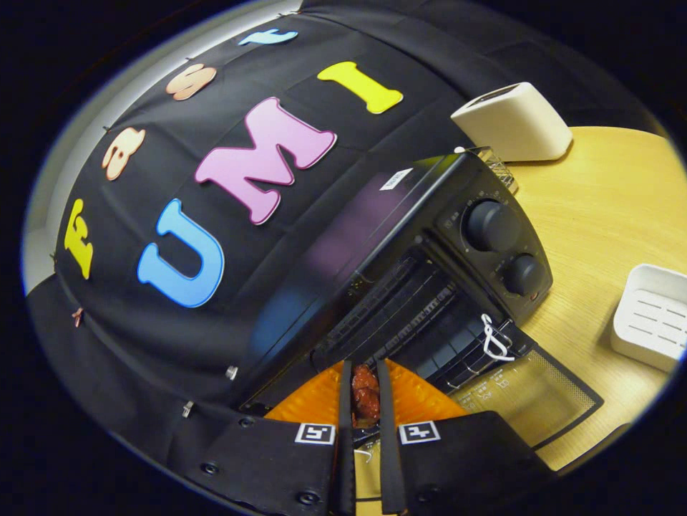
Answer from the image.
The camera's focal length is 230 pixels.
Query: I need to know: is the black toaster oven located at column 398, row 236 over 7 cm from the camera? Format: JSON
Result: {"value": true}
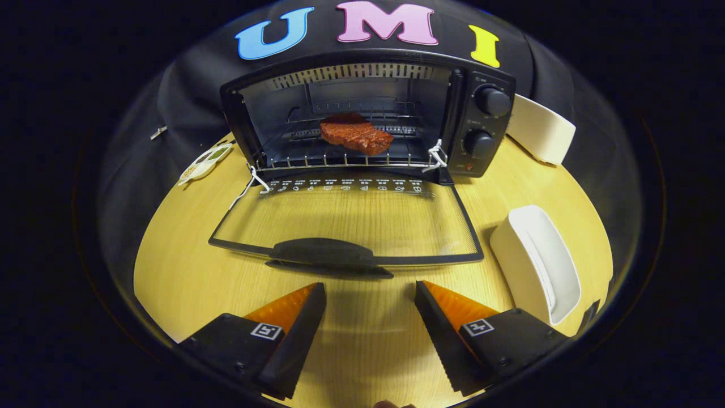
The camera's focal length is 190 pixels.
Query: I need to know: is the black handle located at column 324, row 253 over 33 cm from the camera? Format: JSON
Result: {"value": false}
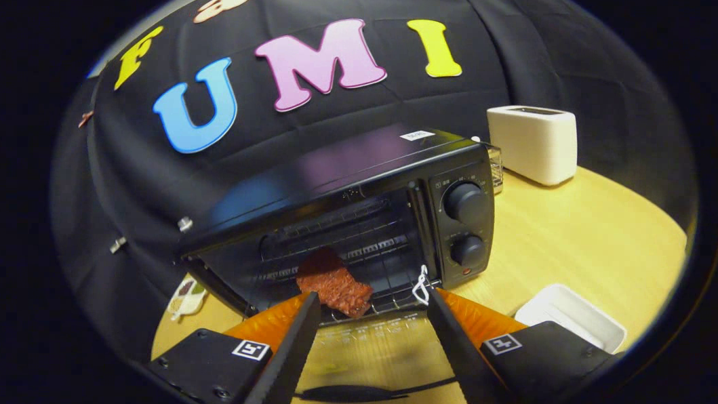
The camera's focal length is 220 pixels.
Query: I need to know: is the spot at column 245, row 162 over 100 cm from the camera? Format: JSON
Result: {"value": false}
